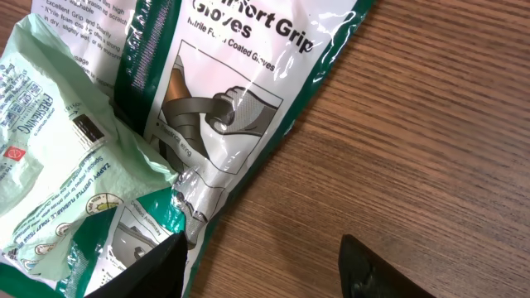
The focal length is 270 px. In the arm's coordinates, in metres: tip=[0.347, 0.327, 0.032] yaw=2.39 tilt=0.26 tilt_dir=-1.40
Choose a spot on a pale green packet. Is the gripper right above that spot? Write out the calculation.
Pale green packet: pixel (79, 165)
Spot straight below the gripper: (280, 196)
Gap right in the picture ≈ -0.066 m
Gap up in the picture ≈ 0.028 m
Picture right, in the arm's axes = (cos(yaw), sin(yaw)) = (cos(2.39), sin(2.39)) = (-0.731, 0.683)
Picture up, in the arm's axes = (-sin(yaw), cos(yaw)) = (-0.683, -0.731)
Move = gap right × picture right + gap up × picture up = -0.066 × (-0.731, 0.683) + 0.028 × (-0.683, -0.731) = (0.029, -0.066) m
Target = tip + move = (0.347, 0.327) + (0.029, -0.066) = (0.376, 0.261) m
Length of the move = √(0.029² + (-0.066)²) = 0.072 m
Lined up (within 0.02 m)? 0.072 ≥ 0.02, so no
